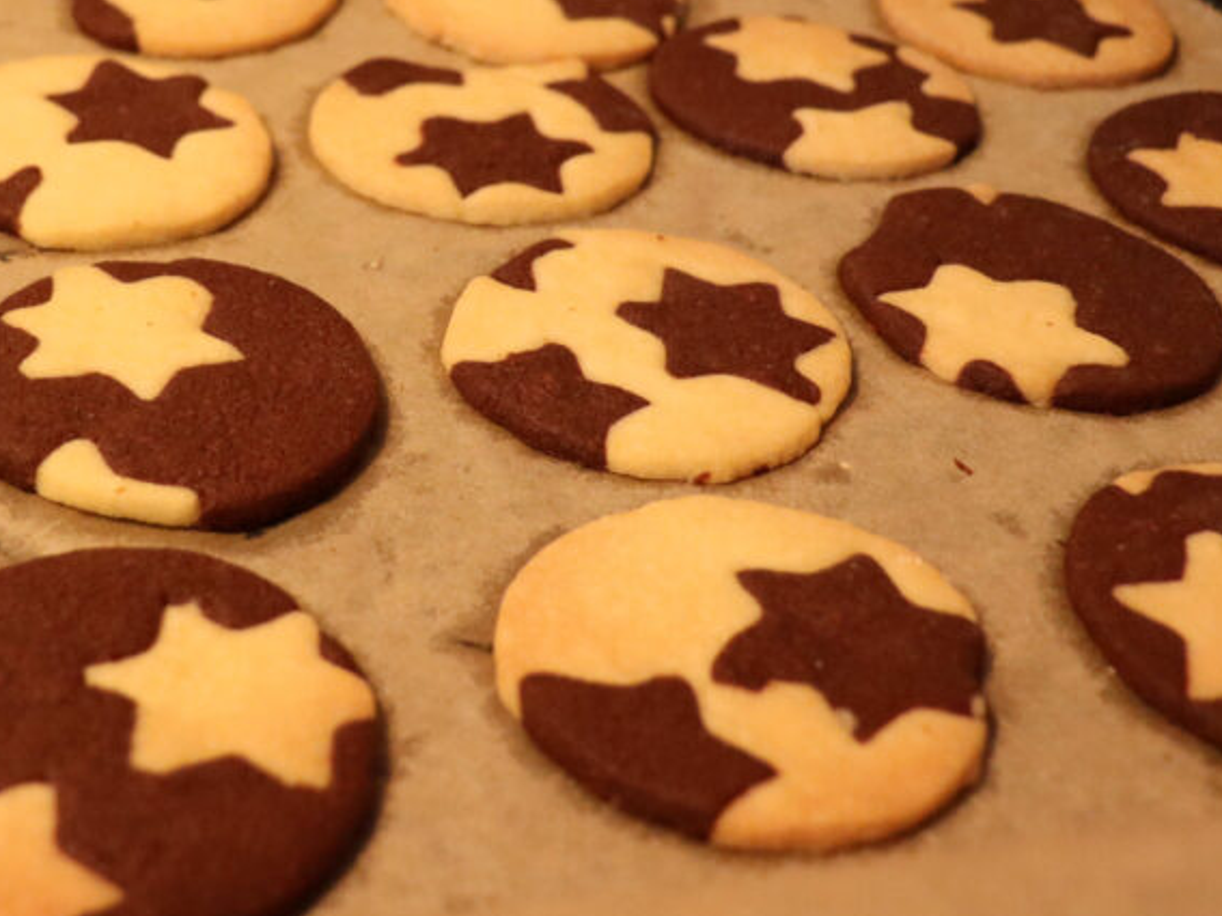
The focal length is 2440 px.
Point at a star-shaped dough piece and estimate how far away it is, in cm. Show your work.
Pixel: (238, 697)
Edge pixels: (85, 679), (373, 712)
Size in the image = sqrt((373 - 85)^2 + (712 - 679)^2) = 290 px
True size: about 3.9 cm
Distance from the camera = focal length * true size / size in the image = 2440 * 3.9 / 290 = 32.8 cm
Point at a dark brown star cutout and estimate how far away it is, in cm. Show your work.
Pixel: (854, 643)
Edge pixels: (751, 623), (981, 671)
Size in the image = sqrt((981 - 751)^2 + (671 - 623)^2) = 235 px
True size: about 3.2 cm
Distance from the camera = focal length * true size / size in the image = 2440 * 3.2 / 235 = 33.2 cm
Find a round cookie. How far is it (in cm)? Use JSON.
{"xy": [106, 753], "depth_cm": 31.7}
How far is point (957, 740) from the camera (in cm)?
32.6
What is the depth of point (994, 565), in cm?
36.1
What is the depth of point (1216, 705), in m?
0.331
